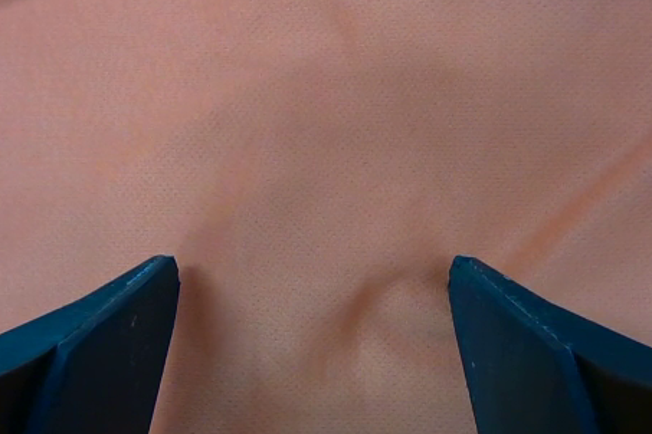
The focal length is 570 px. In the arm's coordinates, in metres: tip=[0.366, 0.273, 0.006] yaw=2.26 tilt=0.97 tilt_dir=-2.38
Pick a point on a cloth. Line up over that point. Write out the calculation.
Cloth: pixel (313, 75)
Going straight down, the gripper lands at: (313, 270)
Gap right in the image ≈ 0.000 m
Gap up in the image ≈ 0.055 m
Image right, in the arm's axes = (cos(yaw), sin(yaw)) = (cos(2.26), sin(2.26)) = (-0.636, 0.772)
Image up, in the arm's axes = (-sin(yaw), cos(yaw)) = (-0.772, -0.636)
Move = gap right × image right + gap up × image up = 0.000 × (-0.636, 0.772) + 0.055 × (-0.772, -0.636) = (-0.042, -0.035) m
Target = tip + move = (0.366, 0.273) + (-0.042, -0.035) = (0.324, 0.238) m
Length of the move = √((-0.042)² + (-0.035)²) = 0.055 m
Lined up to begin with (within 0.02 m)? 0.055 ≥ 0.02, so no
